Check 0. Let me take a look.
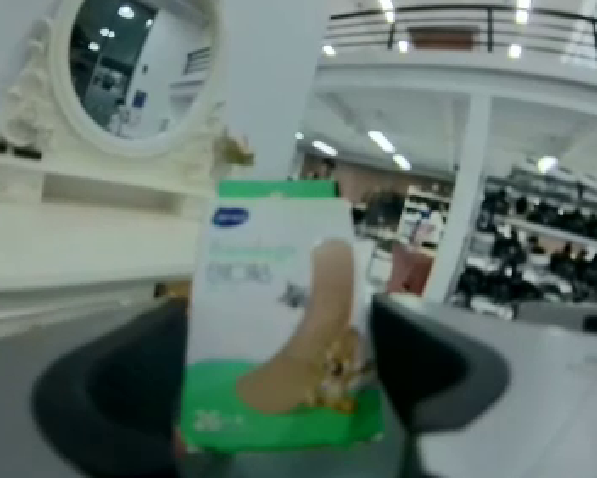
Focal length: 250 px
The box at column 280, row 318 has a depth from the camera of 9 cm.
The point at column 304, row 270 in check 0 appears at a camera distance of 10 cm.
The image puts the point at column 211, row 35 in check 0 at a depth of 65 cm.
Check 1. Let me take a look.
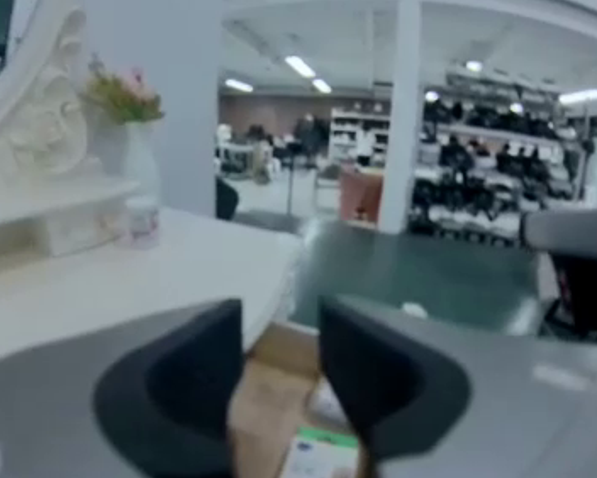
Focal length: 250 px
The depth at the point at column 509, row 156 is 210 cm.
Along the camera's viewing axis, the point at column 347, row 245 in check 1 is 241 cm out.
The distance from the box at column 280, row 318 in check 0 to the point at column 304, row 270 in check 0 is 2 cm.
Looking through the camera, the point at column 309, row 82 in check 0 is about 119 cm away.
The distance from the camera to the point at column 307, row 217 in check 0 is 11 cm.
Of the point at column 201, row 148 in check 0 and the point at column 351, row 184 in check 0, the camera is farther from the point at column 351, row 184 in check 0.
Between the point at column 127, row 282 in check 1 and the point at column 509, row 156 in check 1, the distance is 305 cm.
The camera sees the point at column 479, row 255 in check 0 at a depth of 240 cm.
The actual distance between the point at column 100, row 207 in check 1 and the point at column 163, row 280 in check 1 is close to 16 cm.
